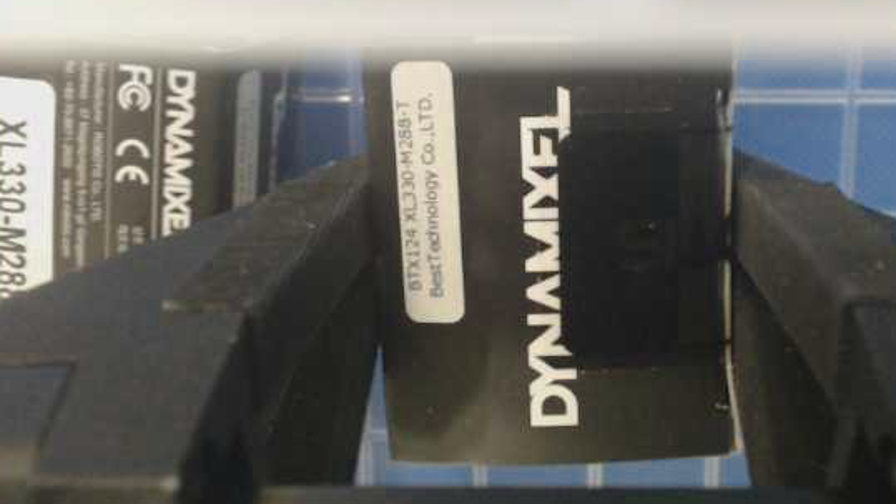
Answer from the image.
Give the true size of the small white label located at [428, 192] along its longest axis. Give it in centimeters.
3cm
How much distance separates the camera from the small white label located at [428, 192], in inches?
5in
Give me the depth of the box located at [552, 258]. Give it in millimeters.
135mm
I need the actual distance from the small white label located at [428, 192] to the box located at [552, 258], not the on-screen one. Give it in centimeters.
2cm
